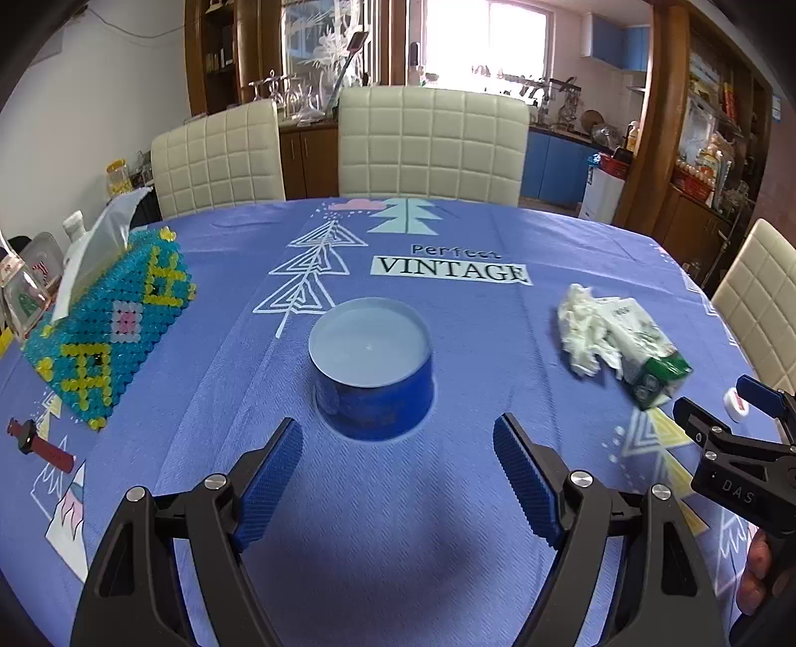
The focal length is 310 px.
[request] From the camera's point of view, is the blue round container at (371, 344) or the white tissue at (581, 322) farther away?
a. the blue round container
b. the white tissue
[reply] b
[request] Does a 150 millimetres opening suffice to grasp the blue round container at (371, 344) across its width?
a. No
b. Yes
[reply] b
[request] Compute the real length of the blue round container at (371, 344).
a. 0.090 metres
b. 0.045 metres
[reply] a
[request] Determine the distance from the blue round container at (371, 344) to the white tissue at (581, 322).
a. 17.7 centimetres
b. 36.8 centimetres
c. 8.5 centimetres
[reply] a
